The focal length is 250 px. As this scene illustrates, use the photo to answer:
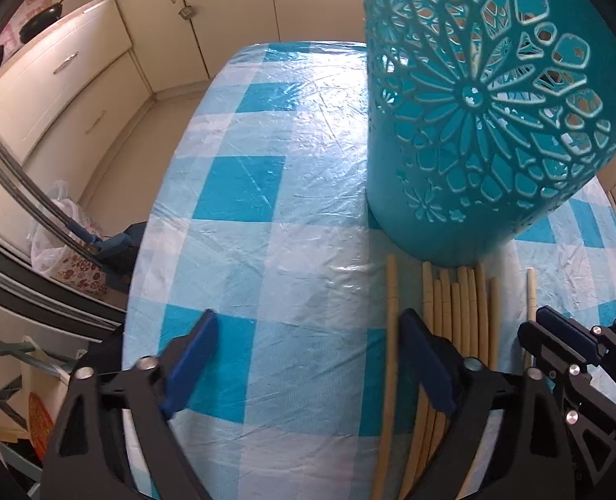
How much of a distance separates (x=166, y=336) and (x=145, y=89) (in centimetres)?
140.8

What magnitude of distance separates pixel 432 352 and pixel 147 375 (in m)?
0.100

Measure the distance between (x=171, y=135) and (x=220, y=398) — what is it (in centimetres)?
108.7

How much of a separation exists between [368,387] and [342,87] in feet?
0.801

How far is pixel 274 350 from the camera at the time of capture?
115 mm

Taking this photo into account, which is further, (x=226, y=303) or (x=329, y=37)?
(x=329, y=37)

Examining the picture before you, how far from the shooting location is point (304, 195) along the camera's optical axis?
15.2cm

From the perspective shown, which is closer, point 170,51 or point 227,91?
point 227,91

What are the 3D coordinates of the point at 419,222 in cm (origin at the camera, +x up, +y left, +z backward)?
(1.2, -5.1, -10.5)

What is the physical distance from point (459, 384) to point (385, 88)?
0.107m

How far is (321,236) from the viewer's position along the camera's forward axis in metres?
0.140

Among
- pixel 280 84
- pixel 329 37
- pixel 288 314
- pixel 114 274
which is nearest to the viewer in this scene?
pixel 288 314

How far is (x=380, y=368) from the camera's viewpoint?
108 millimetres

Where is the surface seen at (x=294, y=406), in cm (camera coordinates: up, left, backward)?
(-7.5, 0.6, -10.2)

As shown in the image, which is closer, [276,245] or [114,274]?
[276,245]

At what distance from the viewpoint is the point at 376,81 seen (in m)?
0.078

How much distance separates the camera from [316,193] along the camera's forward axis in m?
0.152

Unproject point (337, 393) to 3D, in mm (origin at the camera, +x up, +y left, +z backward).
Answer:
(-68, -14, -104)

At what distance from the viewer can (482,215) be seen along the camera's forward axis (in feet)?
0.252

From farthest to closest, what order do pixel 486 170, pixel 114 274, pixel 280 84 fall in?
1. pixel 114 274
2. pixel 280 84
3. pixel 486 170

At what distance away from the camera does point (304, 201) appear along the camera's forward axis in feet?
0.493

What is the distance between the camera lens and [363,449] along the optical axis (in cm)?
8.9

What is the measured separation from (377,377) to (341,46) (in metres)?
0.356
